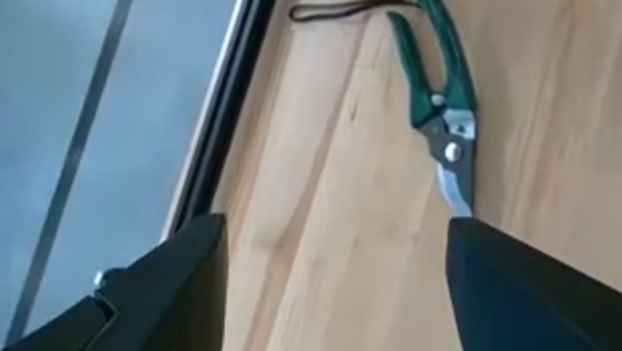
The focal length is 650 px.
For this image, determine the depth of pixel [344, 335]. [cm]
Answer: 46.3 centimetres
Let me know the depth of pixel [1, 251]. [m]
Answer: 2.159 metres
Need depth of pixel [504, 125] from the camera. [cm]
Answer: 43.4 centimetres
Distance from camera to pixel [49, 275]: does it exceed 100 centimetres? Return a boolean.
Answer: true
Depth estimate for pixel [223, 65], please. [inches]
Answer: 22.3 inches
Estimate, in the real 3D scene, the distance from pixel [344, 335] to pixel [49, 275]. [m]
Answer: 1.773 metres
